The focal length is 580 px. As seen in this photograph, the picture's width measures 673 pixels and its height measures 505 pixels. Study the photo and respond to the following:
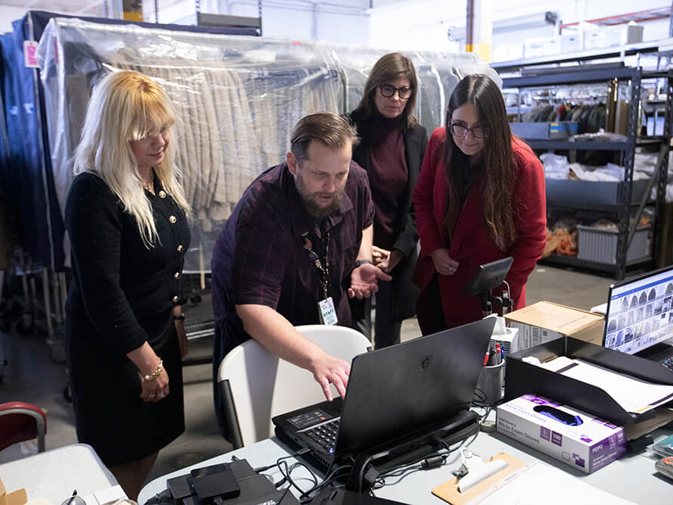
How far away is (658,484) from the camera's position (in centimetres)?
110

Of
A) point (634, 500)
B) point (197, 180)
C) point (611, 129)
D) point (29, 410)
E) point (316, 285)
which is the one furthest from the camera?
point (611, 129)

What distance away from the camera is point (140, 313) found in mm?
1636

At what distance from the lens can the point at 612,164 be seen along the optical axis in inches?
204

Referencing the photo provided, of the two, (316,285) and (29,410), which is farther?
(316,285)

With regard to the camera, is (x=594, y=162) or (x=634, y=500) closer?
(x=634, y=500)

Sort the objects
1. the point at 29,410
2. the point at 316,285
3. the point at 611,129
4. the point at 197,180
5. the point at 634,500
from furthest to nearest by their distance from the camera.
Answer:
the point at 611,129 → the point at 197,180 → the point at 316,285 → the point at 29,410 → the point at 634,500

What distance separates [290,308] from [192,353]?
6.85 ft

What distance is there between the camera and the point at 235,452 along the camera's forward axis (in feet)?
4.09

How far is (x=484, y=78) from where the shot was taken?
1.83 meters

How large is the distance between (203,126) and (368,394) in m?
2.29

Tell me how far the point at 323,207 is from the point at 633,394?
889mm

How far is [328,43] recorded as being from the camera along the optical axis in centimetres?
346

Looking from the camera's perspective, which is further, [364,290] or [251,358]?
[364,290]

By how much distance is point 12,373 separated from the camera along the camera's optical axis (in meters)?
3.39

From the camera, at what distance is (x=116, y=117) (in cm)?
148

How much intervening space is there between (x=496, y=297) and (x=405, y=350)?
2.80 feet

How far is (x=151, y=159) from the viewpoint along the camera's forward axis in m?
1.57

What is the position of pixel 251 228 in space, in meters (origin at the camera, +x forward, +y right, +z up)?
(1.56, -0.23, 0.07)

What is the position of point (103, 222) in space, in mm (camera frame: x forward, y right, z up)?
(1449, -592, 75)

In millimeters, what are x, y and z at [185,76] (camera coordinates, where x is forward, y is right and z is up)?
(2946, -776, 908)

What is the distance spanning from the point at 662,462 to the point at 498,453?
30 centimetres

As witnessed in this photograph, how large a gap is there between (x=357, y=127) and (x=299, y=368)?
1344 mm
